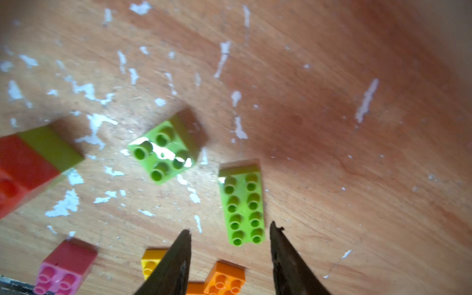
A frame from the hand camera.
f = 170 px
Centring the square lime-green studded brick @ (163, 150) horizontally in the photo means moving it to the right.
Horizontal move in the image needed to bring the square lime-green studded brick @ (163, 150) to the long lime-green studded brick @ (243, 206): right.
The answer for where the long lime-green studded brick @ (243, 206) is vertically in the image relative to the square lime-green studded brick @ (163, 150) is down.
